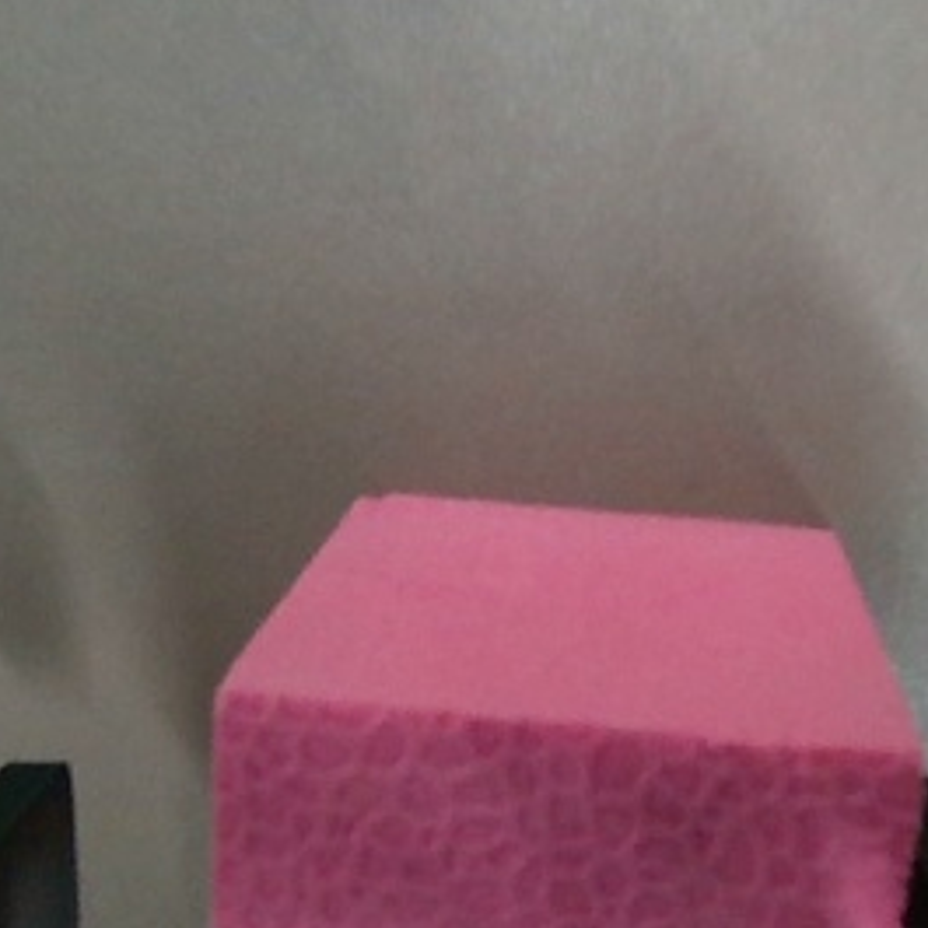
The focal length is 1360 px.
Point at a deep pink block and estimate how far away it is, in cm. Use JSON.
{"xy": [569, 775], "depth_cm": 11.2}
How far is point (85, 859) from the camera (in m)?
0.182
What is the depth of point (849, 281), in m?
0.165
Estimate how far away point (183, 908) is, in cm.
18.3
